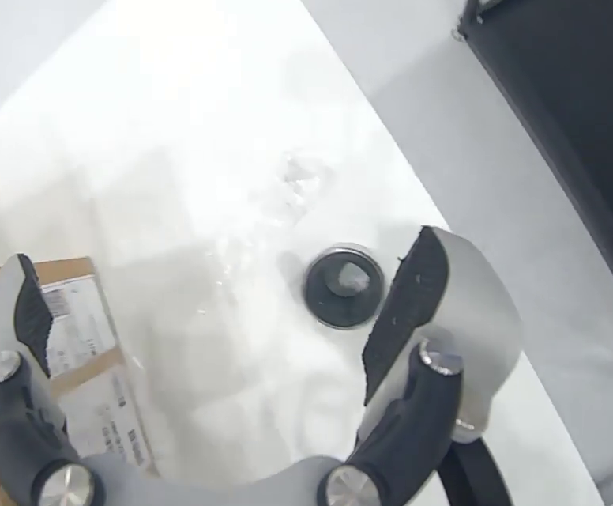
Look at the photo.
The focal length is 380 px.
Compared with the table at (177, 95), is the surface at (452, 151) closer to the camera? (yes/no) No.
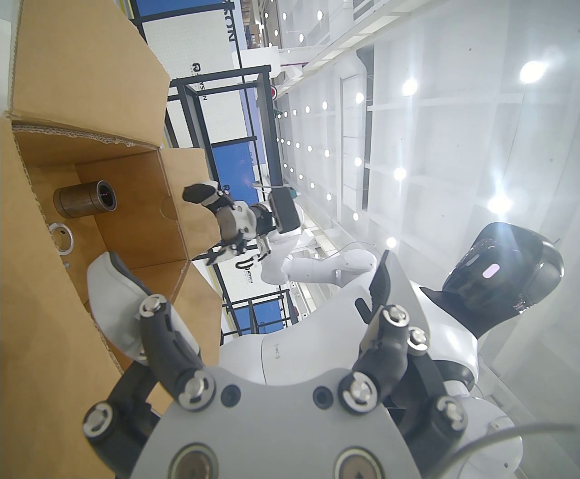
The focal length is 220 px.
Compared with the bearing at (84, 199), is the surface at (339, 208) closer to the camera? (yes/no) No.
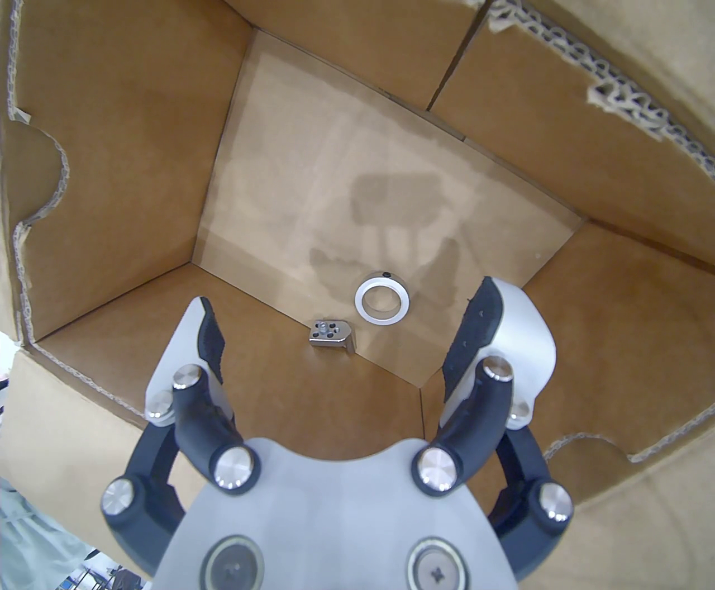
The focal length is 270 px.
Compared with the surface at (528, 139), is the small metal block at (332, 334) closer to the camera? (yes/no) No.
